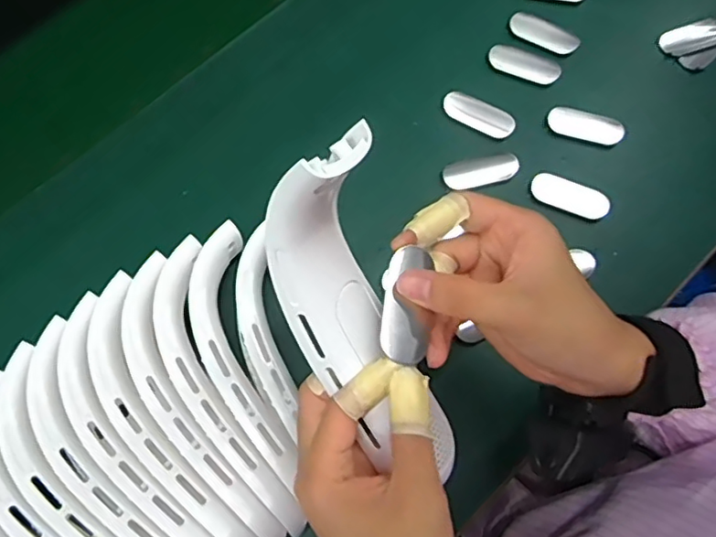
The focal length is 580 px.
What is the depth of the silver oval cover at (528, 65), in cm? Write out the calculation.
Edge pixels: (488, 53), (559, 77)
Physical span ≈ 6.2 cm
Span in pixels = √((559 − 488)² + (77 − 53)²) = 75 px
Depth = focal length × physical span ÷ span in pixels = 580 × 6.2 ÷ 75 = 47.9 cm
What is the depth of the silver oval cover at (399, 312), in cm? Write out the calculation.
Edge pixels: (409, 245), (402, 365)
Physical span ≈ 5.9 cm
Span in pixels = √((409 − 402)² + (365 − 245)²) = 120 px
Depth = focal length × physical span ÷ span in pixels = 580 × 5.9 ÷ 120 = 28.5 cm
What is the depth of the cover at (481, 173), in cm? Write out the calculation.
Edge pixels: (442, 178), (520, 165)
Physical span ≈ 6.1 cm
Span in pixels = √((520 − 442)² + (178 − 165)²) = 79 px
Depth = focal length × physical span ÷ span in pixels = 580 × 6.1 ÷ 79 = 44.8 cm
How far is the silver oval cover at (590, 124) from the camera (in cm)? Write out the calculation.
Edge pixels: (546, 116), (624, 136)
Physical span ≈ 6.4 cm
Span in pixels = √((624 − 546)² + (136 − 116)²) = 81 px
Depth = focal length × physical span ÷ span in pixels = 580 × 6.4 ÷ 81 = 45.8 cm
